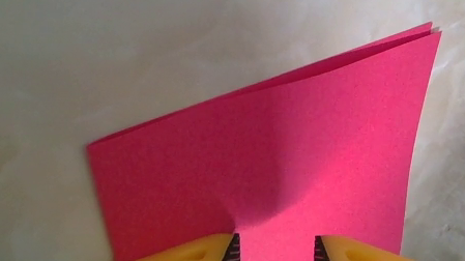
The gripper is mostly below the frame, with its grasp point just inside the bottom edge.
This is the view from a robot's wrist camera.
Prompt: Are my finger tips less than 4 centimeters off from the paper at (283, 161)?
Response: Yep

